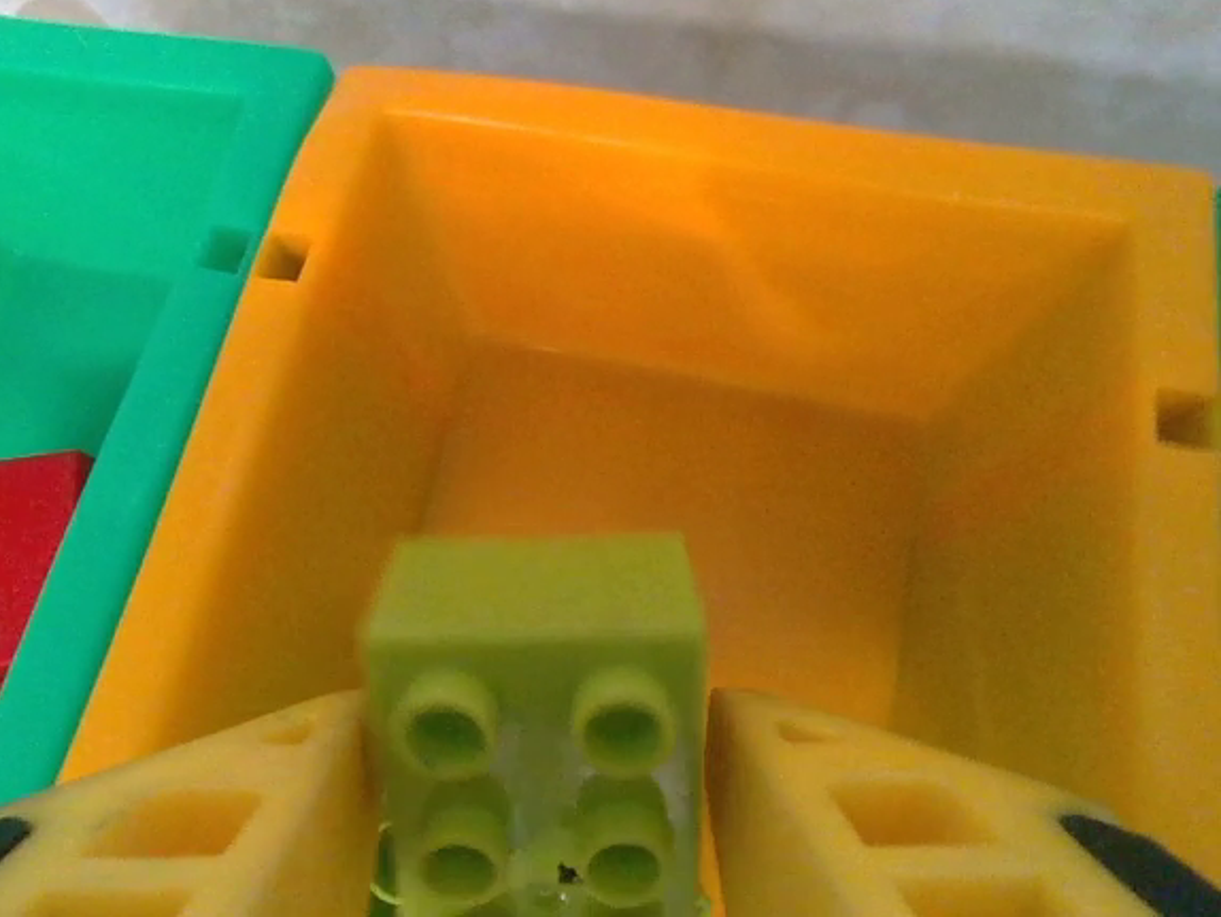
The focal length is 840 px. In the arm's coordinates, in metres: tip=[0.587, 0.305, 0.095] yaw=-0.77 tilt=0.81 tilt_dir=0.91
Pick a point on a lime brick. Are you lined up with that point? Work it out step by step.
Lime brick: pixel (530, 688)
Where the gripper would land if lowered straight down: (546, 731)
Gap right in the image: about 0.001 m
Gap up in the image: about 0.004 m
Image right, in the arm's axes = (cos(yaw), sin(yaw)) = (cos(-0.77), sin(-0.77)) = (0.718, -0.696)
Image up, in the arm's axes = (-sin(yaw), cos(yaw)) = (0.696, 0.718)
Move = gap right * image right + gap up * image up = 0.001 * (0.718, -0.696) + 0.004 * (0.696, 0.718) = (0.004, 0.002) m
New position = tip + move = (0.587, 0.305) + (0.004, 0.002) = (0.591, 0.307) m
Distance to move = sqrt(0.004^2 + 0.002^2) = 0.004 m
Lined up (within 0.02 m)? 0.004 < 0.02, so yes
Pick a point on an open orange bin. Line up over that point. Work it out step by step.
Open orange bin: pixel (754, 298)
Where the gripper would land if lowered straight down: (546, 731)
Gap right in the image: about 0.032 m
Gap up in the image: about 0.067 m
Image right, in the arm's axes = (cos(yaw), sin(yaw)) = (cos(-0.77), sin(-0.77)) = (0.718, -0.696)
Image up, in the arm's axes = (-sin(yaw), cos(yaw)) = (0.696, 0.718)
Move = gap right * image right + gap up * image up = 0.032 * (0.718, -0.696) + 0.067 * (0.696, 0.718) = (0.070, 0.026) m
New position = tip + move = (0.587, 0.305) + (0.070, 0.026) = (0.657, 0.331) m
Distance to move = sqrt(0.070^2 + 0.026^2) = 0.075 m
Lined up before the move (within 0.02 m)? 0.075 >= 0.02, so no
